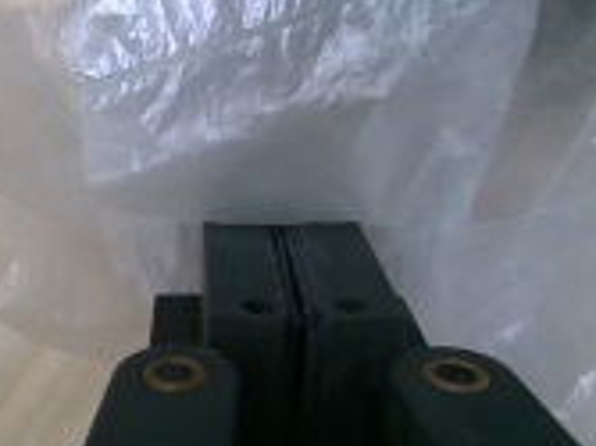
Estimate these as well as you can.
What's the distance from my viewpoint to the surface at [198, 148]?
100 millimetres
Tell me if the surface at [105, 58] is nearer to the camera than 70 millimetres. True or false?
False
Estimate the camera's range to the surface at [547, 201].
105 millimetres
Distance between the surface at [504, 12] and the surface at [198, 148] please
42 millimetres
